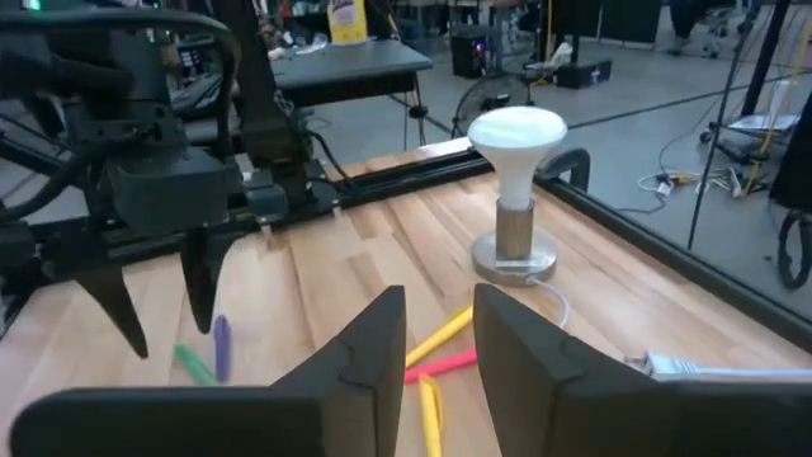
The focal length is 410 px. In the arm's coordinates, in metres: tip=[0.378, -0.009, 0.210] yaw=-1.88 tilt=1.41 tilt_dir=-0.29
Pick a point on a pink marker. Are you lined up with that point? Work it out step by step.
Pink marker: at (463, 359)
Where the gripper would land if lowered vertically: below the image
Error right in the image ≈ 0.021 m
Error up in the image ≈ 0.175 m
Image right, in the arm's axes = (cos(yaw), sin(yaw)) = (cos(-1.88), sin(-1.88)) = (-0.304, -0.953)
Image up, in the arm's axes = (-sin(yaw), cos(yaw)) = (0.953, -0.304)
Move = error right × image right + error up × image up = 0.021 × (-0.304, -0.953) + 0.175 × (0.953, -0.304) = (0.160, -0.073) m
Goal = tip + move = (0.378, -0.009) + (0.160, -0.073) = (0.538, -0.082) m
Length of the move = √(0.160² + (-0.073)²) = 0.176 m
Lined up (within 0.02 m)? 0.176 ≥ 0.02, so no
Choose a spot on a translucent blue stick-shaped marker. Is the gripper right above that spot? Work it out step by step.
Translucent blue stick-shaped marker: at (218, 363)
Where the gripper would land if lowered vertically: below the image
Error right in the image ≈ -0.212 m
Error up in the image ≈ 0.194 m
Image right, in the arm's axes = (cos(yaw), sin(yaw)) = (cos(-1.88), sin(-1.88)) = (-0.304, -0.953)
Image up, in the arm's axes = (-sin(yaw), cos(yaw)) = (0.953, -0.304)
Move = error right × image right + error up × image up = -0.212 × (-0.304, -0.953) + 0.194 × (0.953, -0.304) = (0.249, 0.143) m
Goal = tip + move = (0.378, -0.009) + (0.249, 0.143) = (0.627, 0.134) m
Length of the move = √(0.249² + 0.143²) = 0.287 m
Lined up (within 0.02 m)? 0.287 ≥ 0.02, so no
